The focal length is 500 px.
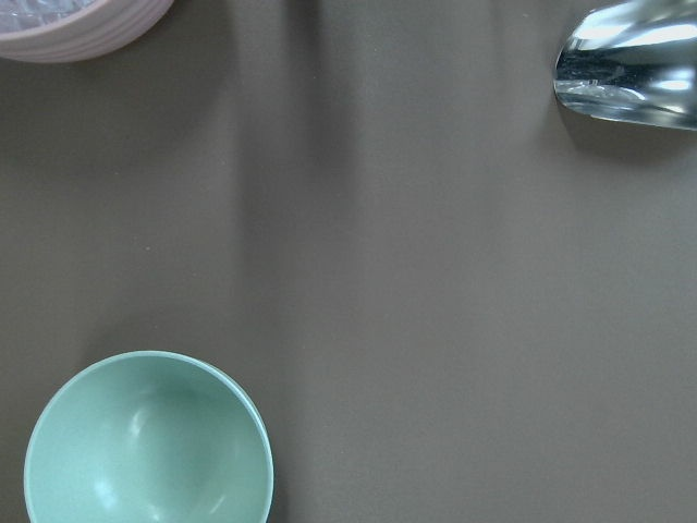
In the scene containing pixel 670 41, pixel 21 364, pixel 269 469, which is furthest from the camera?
pixel 21 364

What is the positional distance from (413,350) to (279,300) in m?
0.093

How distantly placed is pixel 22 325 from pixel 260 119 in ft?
0.681

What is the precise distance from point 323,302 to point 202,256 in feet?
0.282

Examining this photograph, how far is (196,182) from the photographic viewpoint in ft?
1.097

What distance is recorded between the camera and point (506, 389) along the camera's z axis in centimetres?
32.7

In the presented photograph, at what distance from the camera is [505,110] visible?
33.7cm

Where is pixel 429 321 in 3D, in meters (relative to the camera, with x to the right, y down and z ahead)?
(0.052, 0.041, 0.329)

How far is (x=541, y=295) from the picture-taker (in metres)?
0.330

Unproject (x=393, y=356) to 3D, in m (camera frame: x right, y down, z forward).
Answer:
(0.029, 0.063, 0.328)

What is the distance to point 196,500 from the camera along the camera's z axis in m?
0.318

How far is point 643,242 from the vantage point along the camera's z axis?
1.088 feet

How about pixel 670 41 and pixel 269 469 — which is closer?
pixel 269 469

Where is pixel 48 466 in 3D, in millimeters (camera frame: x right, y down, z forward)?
(-171, 117, 285)

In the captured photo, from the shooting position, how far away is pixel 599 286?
33.0 centimetres

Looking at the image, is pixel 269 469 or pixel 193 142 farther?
pixel 193 142

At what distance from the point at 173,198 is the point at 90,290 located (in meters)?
0.081

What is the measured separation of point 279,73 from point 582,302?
25.1cm

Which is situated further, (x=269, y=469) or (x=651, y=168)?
(x=651, y=168)

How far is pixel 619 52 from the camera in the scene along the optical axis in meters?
0.317

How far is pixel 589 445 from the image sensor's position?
32.4 centimetres

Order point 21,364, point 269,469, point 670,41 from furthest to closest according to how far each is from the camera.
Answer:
point 21,364 > point 670,41 > point 269,469
